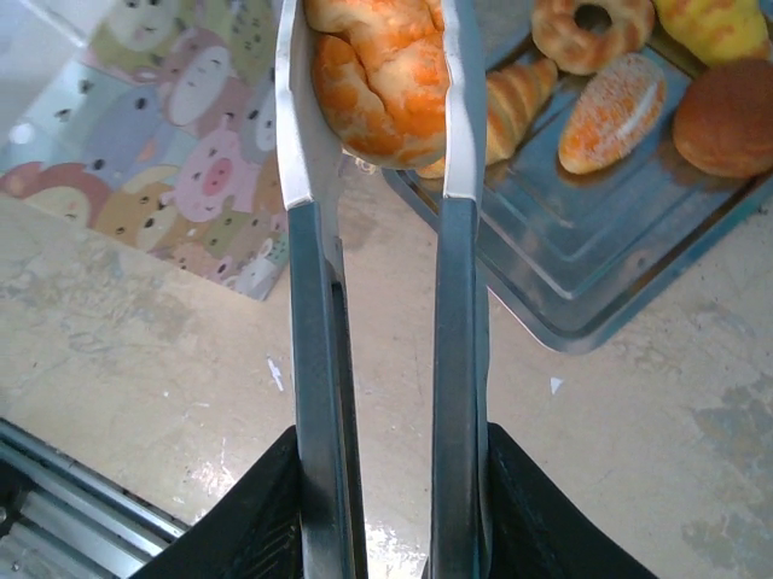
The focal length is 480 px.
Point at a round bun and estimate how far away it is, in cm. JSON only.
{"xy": [722, 120], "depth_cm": 36.0}
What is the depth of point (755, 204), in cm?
38.2
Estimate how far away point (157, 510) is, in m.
0.42
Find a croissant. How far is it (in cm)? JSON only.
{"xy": [519, 87], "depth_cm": 40.3}
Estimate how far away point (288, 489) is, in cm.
7.4
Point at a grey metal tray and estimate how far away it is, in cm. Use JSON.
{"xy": [577, 252], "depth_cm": 40.2}
